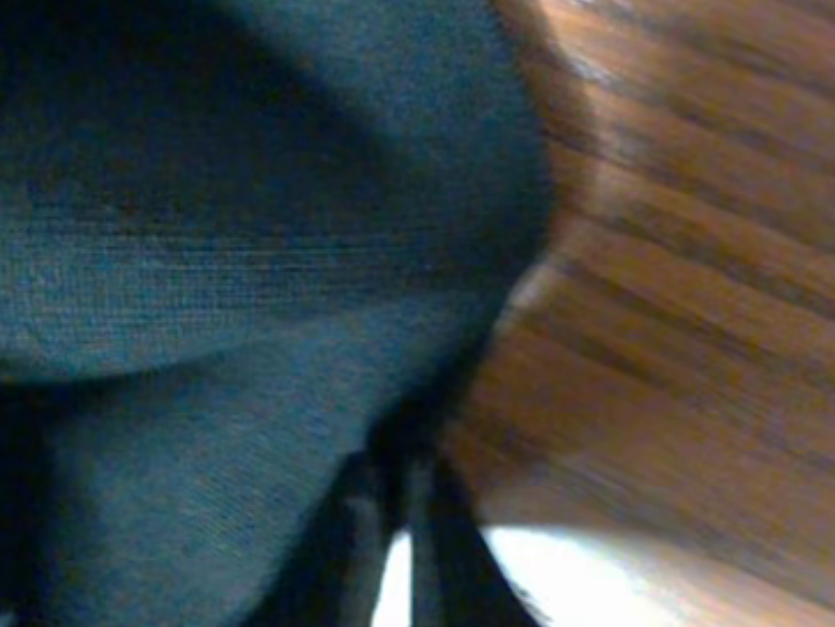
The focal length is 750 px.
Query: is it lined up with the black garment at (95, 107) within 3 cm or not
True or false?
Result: false
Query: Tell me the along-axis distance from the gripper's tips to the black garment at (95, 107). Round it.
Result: 0.02 m
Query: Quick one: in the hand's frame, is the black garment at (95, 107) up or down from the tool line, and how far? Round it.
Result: up by 0.05 m
